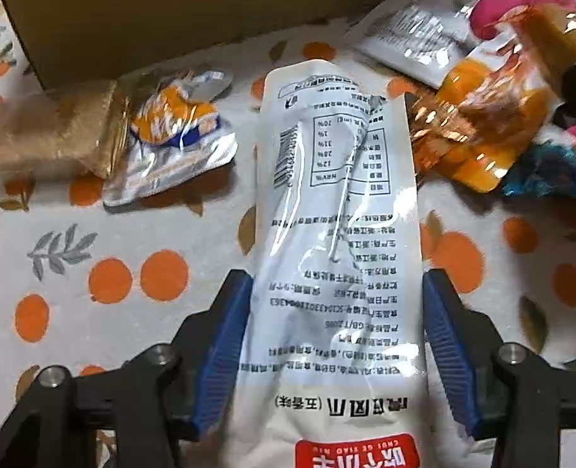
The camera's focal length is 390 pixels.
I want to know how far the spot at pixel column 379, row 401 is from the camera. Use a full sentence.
In this image, the depth of the spot at pixel column 379, row 401 is roughly 0.103 m.

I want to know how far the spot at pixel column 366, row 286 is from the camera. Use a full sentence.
In this image, the depth of the spot at pixel column 366, row 286 is roughly 0.116 m.

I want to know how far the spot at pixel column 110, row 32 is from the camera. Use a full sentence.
In this image, the depth of the spot at pixel column 110, row 32 is roughly 0.173 m.

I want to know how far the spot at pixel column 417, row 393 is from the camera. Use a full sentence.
In this image, the depth of the spot at pixel column 417, row 393 is roughly 0.102 m.

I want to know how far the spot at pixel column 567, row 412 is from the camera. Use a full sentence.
In this image, the depth of the spot at pixel column 567, row 412 is roughly 0.060 m.

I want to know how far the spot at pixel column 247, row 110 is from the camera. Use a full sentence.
In this image, the depth of the spot at pixel column 247, row 110 is roughly 0.186 m.

